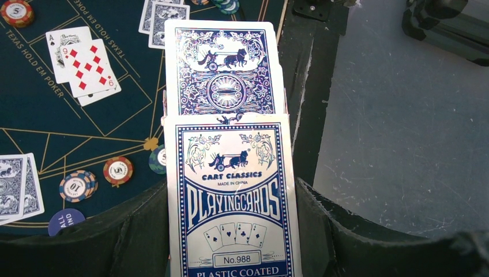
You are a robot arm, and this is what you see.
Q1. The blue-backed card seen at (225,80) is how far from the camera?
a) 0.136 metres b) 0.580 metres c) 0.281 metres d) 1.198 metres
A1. a

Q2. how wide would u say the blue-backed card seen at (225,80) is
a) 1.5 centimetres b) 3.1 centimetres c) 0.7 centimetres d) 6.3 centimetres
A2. d

